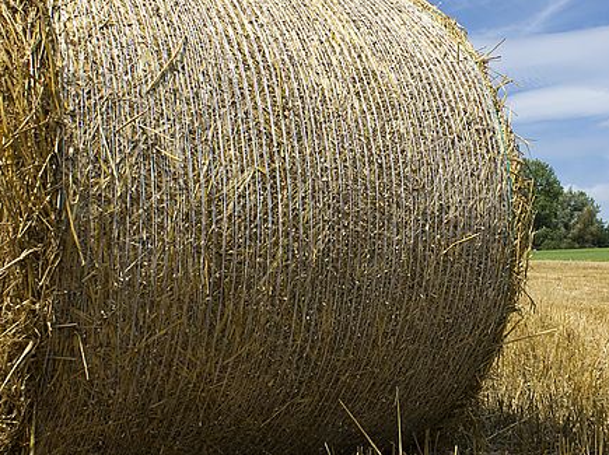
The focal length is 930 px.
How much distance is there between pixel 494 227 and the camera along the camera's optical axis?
4.49 metres

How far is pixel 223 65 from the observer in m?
3.77

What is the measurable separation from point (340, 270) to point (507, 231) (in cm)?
110

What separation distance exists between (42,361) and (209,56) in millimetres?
1347

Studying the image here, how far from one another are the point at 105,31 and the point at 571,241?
63.0 meters

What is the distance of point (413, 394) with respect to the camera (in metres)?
4.42

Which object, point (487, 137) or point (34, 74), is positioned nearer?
point (34, 74)

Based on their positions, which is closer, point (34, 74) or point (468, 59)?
point (34, 74)

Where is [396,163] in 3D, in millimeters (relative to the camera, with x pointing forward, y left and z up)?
(4097, -408, 283)

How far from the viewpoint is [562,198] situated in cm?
6658

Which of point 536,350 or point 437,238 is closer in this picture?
point 437,238

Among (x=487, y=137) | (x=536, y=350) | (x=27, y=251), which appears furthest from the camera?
(x=536, y=350)

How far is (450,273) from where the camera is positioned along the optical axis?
427cm

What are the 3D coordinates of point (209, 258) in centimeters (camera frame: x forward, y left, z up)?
(357, 36, -12)

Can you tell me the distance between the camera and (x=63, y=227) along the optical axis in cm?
330

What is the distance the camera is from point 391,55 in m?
4.41

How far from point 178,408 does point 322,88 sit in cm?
146

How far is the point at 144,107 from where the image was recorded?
3.50 m

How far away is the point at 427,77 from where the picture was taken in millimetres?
4478

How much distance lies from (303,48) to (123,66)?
0.90 meters

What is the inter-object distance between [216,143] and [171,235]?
0.41 meters

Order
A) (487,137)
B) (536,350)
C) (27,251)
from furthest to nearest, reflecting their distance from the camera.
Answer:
(536,350) → (487,137) → (27,251)

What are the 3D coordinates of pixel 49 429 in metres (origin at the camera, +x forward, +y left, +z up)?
(3.46, 0.94, -0.74)
